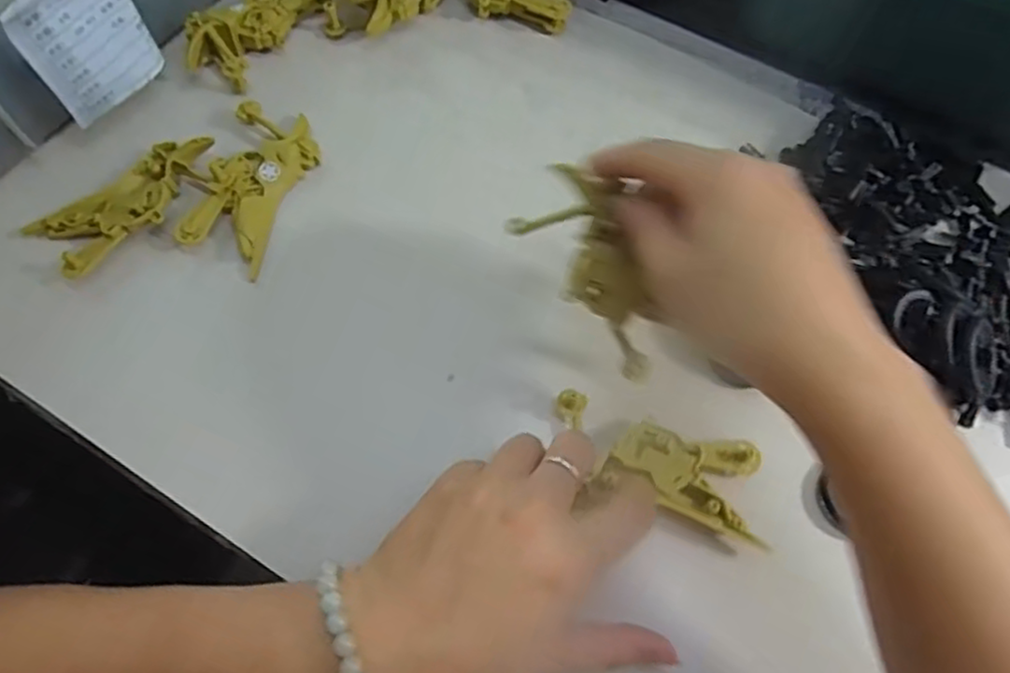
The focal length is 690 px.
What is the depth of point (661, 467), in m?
0.313
